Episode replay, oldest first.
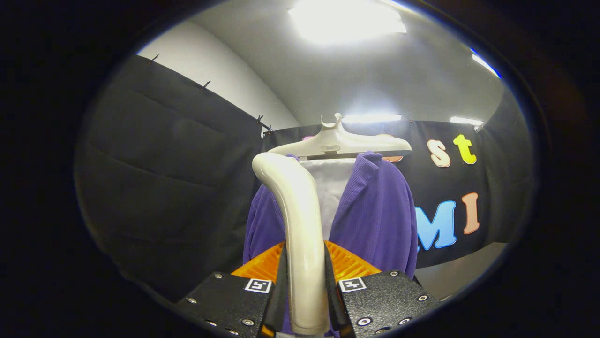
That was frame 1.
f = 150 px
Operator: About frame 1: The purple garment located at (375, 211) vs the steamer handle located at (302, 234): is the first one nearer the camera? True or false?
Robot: false
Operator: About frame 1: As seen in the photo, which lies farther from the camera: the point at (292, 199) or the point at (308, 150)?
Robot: That's the point at (308, 150).
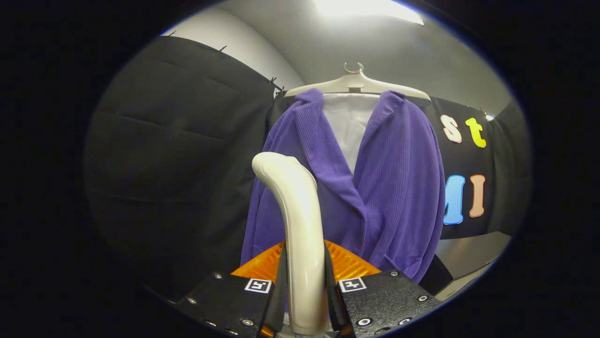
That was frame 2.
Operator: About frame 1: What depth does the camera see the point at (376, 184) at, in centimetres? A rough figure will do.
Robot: I'd estimate 27 cm.
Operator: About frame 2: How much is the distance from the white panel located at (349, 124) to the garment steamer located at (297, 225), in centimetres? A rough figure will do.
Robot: That's roughly 24 cm.
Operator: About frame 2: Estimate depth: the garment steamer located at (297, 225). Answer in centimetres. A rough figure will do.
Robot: Its depth is about 12 cm.
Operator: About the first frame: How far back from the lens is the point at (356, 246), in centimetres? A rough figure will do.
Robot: Approximately 23 cm.
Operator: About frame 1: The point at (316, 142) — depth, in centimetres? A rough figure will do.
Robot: Roughly 39 cm from the viewpoint.
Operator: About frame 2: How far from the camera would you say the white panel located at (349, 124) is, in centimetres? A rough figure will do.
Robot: That's 27 cm.
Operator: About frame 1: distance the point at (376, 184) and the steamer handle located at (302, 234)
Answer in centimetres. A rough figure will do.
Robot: 21 cm or so.
